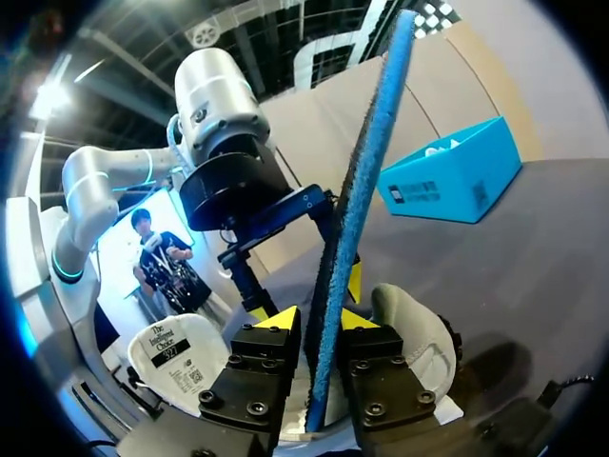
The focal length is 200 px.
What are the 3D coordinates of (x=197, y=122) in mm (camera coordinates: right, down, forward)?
(-118, -109, 147)

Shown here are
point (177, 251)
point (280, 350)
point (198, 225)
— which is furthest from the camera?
point (177, 251)

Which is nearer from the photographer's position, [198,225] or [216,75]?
[198,225]

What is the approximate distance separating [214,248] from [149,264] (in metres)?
0.680

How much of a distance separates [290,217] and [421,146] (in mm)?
1900

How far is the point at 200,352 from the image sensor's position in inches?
4.47

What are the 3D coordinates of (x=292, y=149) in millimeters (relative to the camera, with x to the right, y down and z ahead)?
(-209, -697, 1528)

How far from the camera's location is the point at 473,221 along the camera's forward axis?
0.286 m

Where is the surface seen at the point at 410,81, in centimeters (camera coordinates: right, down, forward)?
(87.9, -145.2, 134.0)

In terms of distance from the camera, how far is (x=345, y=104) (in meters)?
1.579

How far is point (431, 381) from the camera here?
74mm

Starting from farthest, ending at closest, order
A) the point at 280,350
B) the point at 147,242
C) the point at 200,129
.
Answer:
the point at 147,242 → the point at 200,129 → the point at 280,350

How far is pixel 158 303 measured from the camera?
4.424ft

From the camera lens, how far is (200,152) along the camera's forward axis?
0.529 ft

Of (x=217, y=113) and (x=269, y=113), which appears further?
(x=269, y=113)

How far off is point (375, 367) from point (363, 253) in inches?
16.92

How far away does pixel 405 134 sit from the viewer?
1.569 m

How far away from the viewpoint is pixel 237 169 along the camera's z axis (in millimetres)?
114

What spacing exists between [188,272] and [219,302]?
1.184ft

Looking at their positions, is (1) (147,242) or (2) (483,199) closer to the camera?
(2) (483,199)

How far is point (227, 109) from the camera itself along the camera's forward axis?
0.149 metres

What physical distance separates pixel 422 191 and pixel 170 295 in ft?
5.683

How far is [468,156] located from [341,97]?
1.735 meters
